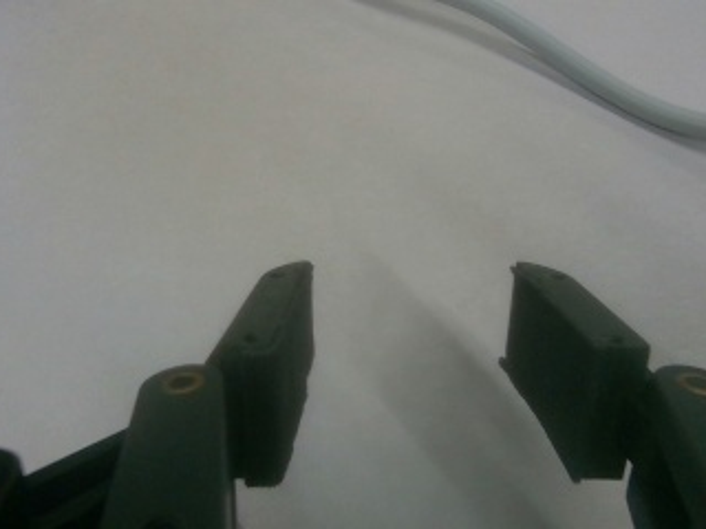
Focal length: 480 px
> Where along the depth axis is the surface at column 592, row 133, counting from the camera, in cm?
16.4 cm
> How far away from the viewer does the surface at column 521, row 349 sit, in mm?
98 mm
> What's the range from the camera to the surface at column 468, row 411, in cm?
13.8 cm
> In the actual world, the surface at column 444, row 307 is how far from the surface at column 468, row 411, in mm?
32 mm
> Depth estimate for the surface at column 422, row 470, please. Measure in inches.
5.3 in
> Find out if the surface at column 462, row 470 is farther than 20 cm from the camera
No
